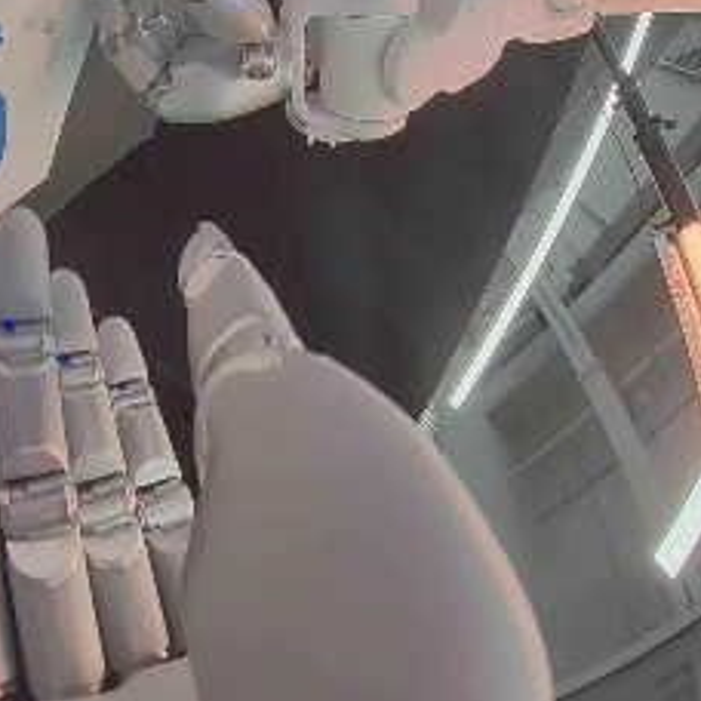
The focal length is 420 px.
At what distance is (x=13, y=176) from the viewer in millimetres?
261

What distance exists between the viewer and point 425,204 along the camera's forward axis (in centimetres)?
105.2

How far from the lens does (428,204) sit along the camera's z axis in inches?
41.57

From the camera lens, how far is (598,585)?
6.638ft

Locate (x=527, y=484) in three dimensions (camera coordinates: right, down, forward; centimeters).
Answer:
(123.5, 69.4, 270.9)

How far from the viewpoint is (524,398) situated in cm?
294.3

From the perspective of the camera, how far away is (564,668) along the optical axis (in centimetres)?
189.6

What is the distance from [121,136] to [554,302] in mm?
2595

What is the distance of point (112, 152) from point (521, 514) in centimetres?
272.9

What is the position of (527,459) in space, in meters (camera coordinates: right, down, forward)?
(1.223, 0.561, 2.714)

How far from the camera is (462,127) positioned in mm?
1031

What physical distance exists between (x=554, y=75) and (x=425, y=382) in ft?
2.758

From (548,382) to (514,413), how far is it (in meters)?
0.304

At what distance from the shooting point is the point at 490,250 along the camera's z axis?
117.2cm

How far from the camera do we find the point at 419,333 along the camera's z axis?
3.826ft

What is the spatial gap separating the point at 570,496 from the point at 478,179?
2030 millimetres

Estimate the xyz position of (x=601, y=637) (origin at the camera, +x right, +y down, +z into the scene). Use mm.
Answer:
(1414, 1152, 1851)

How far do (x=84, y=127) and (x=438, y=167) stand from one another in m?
0.851
